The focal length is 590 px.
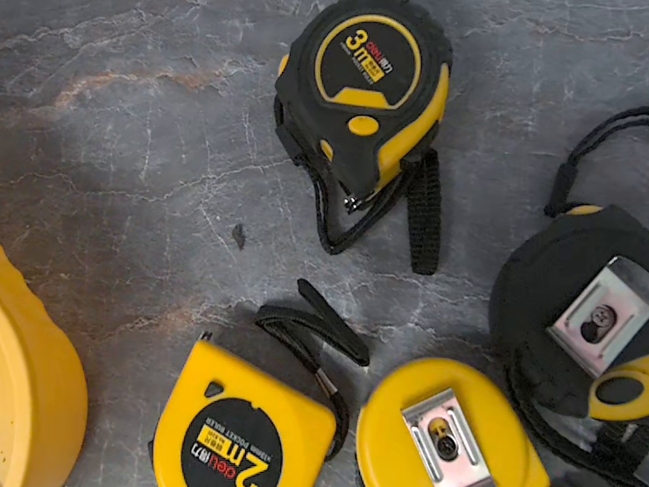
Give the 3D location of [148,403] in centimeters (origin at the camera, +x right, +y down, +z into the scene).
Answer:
(-7.3, 6.0, 23.8)

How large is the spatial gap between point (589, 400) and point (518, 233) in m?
0.064

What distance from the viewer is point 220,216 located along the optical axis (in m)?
0.248

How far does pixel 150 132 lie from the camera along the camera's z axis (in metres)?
0.257

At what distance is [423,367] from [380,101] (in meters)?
0.089

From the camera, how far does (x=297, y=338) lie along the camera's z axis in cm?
23.5

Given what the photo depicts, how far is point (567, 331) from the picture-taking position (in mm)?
197

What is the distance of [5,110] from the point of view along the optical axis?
26.5cm

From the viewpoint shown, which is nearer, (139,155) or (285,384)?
(285,384)

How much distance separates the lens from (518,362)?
201 mm

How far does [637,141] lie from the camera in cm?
23.9

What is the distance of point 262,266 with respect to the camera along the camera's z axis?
0.244 m

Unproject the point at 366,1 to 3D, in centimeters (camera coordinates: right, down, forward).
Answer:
(1.5, -8.6, 22.0)

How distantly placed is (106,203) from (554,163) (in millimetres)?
188

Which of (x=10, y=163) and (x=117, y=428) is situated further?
(x=10, y=163)

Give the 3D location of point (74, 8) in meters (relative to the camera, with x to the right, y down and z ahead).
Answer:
(-0.123, -0.108, 0.271)

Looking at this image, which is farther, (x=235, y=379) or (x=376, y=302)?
(x=376, y=302)

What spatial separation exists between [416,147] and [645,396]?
0.337 feet

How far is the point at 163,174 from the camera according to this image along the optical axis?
0.253m

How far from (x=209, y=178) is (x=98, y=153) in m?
0.055

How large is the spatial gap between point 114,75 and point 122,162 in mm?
41

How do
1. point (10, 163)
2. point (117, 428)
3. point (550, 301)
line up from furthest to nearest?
point (10, 163), point (117, 428), point (550, 301)

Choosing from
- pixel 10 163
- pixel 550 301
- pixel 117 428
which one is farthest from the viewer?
pixel 10 163
